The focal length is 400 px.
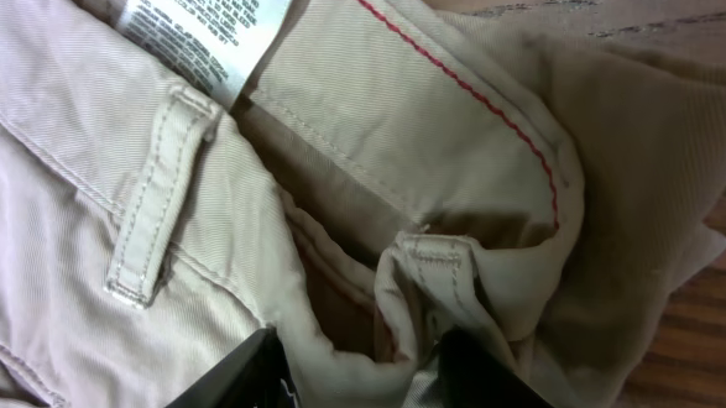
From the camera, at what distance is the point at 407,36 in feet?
0.302

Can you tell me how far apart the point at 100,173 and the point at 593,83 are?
138 mm

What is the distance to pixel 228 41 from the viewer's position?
4.14 inches

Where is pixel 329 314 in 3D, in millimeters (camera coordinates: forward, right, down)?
(104, -9, 29)

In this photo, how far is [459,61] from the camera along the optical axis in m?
0.090

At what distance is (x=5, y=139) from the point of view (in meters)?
0.139

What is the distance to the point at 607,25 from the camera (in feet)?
0.264

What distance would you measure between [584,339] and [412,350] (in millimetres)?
39

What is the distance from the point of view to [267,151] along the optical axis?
0.362 feet

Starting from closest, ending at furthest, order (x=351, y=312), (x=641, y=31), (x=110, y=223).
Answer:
(x=641, y=31) → (x=351, y=312) → (x=110, y=223)

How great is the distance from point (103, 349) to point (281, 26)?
12.2 centimetres

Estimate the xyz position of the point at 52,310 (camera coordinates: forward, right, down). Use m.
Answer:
(0.140, -0.110, 0.038)

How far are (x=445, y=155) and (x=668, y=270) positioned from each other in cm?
5.1

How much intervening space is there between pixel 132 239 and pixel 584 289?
12.5 centimetres

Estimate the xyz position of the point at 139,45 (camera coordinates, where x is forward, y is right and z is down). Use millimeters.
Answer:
(116, -66, -47)

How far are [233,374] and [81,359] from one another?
106mm

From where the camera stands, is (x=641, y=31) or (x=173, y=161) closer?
(x=641, y=31)

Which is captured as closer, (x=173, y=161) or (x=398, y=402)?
(x=398, y=402)

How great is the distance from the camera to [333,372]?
0.283 feet

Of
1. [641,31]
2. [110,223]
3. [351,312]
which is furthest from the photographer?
[110,223]

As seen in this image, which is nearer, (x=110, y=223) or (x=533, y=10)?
(x=533, y=10)

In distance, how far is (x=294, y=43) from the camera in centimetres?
10.1

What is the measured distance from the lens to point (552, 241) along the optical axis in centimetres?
8.2
